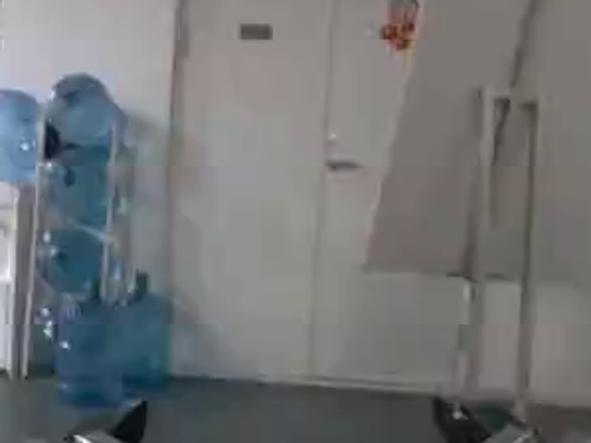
1. Report the depth value at the point at [461, 178]. Report lengths in meters. Answer in a sentence.
From the lens, the point at [461, 178] is about 1.32 meters away.
2. The point at [259, 436] from the point at [366, 34], distance? Report lengths in meters. Answer in a sentence.
The segment joining the point at [259, 436] and the point at [366, 34] has a length of 1.97 meters.
3. Which is the far one, the point at [259, 436] or the point at [216, 173]? Answer in a sentence.
Given the point at [259, 436] and the point at [216, 173], the farther one from the lens is the point at [216, 173].
